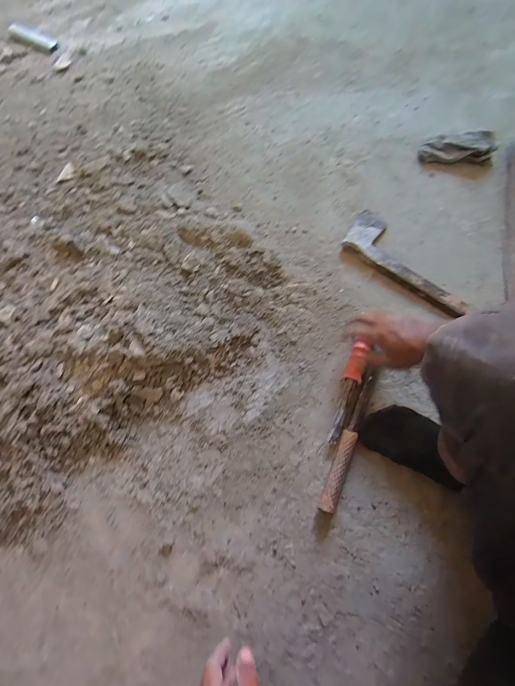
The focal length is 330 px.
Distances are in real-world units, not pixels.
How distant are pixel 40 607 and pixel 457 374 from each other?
2.042 feet

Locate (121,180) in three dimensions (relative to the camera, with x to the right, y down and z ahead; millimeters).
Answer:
(-302, -361, 741)

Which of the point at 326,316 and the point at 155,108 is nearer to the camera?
the point at 326,316

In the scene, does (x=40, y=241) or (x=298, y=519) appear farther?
(x=40, y=241)

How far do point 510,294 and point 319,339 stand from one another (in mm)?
395

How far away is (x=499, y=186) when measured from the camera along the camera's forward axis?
770 millimetres

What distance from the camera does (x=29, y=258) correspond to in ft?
2.191

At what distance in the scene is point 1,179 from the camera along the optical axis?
0.752m

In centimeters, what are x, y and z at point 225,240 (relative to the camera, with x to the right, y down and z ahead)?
(-6.2, -20.2, 66.1)

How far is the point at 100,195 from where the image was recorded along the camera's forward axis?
72.3cm

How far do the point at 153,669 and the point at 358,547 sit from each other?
0.330 meters

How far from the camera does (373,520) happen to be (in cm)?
52.6

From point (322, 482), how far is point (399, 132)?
0.861 m

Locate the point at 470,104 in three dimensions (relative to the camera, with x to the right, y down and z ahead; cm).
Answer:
(55.0, -61.5, 86.3)

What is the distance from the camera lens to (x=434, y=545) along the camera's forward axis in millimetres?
516

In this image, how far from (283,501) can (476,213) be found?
738 millimetres

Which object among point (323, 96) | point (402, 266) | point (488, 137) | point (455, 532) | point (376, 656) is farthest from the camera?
point (323, 96)

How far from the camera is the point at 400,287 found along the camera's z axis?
0.675 meters

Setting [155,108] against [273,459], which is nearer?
[273,459]

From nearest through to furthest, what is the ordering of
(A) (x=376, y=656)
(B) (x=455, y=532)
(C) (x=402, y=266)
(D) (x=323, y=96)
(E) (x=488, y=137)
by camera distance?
(A) (x=376, y=656)
(B) (x=455, y=532)
(C) (x=402, y=266)
(E) (x=488, y=137)
(D) (x=323, y=96)

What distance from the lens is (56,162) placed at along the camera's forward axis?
0.771 metres

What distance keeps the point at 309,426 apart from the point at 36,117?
99.5 centimetres

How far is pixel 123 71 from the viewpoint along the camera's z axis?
2.990ft
